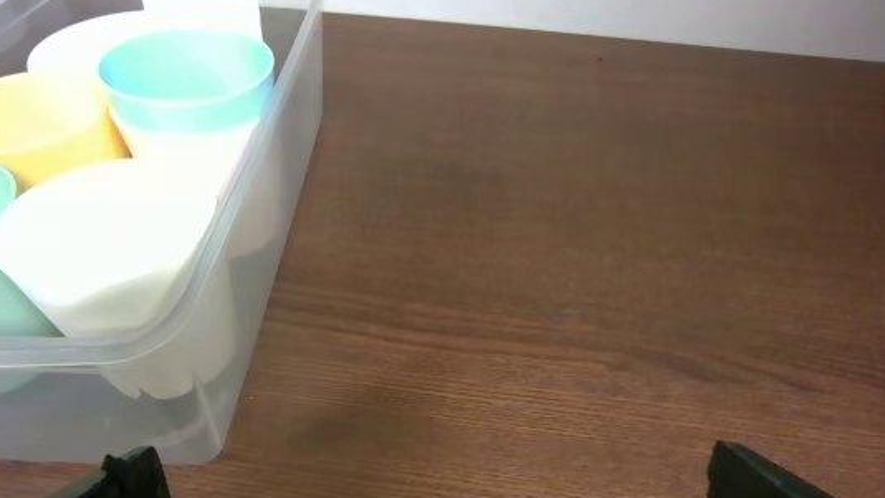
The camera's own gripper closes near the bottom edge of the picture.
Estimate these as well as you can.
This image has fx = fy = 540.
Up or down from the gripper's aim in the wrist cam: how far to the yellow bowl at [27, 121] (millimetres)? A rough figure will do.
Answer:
32 mm up.
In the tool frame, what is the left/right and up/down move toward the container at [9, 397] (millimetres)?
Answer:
146 mm left, 44 mm down.
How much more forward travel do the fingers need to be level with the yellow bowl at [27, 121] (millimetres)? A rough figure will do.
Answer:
205 mm.
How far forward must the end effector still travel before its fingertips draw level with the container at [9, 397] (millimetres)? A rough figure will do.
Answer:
79 mm.
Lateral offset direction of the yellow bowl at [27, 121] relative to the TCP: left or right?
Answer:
Left.
